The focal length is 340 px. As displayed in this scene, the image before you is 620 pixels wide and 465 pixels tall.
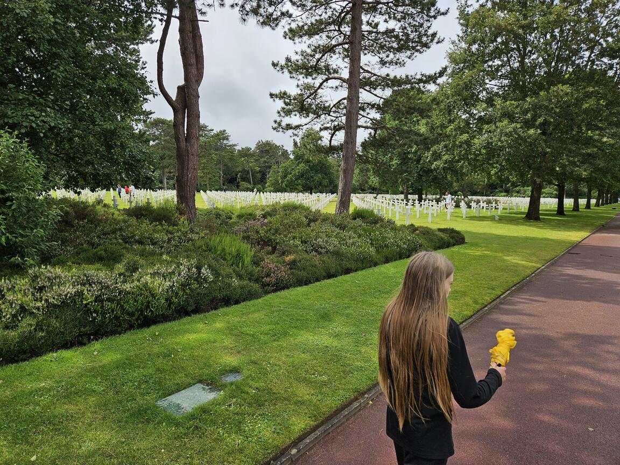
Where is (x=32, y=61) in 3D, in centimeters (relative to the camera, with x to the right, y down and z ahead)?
(-578, -357, 718)

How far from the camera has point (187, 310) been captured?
19.1 ft

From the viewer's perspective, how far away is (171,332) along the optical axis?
492 centimetres

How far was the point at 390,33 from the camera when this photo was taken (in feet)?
50.0

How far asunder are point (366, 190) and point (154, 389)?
69.1 meters

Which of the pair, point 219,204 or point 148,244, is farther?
point 219,204

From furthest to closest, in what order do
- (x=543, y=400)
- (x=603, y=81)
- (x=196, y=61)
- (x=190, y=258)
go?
(x=603, y=81) > (x=196, y=61) > (x=190, y=258) > (x=543, y=400)

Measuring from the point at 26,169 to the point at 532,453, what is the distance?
6935 mm

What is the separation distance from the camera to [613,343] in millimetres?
5082

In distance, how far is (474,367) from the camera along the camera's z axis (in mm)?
4422

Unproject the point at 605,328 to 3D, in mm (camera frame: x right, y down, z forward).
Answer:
(4856, 1571, 5664)

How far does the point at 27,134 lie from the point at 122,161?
2.00 meters

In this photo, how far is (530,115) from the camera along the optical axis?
20281mm

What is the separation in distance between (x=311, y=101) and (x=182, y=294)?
13386 mm

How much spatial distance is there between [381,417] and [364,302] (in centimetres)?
328

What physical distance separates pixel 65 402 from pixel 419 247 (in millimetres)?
10589

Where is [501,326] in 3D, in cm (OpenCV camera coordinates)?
(320, 158, 575)

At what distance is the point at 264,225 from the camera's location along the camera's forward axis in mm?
11148

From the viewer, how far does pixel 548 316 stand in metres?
6.19

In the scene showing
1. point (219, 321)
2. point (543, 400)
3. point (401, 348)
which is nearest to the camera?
point (401, 348)

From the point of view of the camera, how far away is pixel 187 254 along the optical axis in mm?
6887

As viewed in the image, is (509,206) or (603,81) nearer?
(603,81)

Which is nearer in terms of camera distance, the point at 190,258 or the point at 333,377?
the point at 333,377
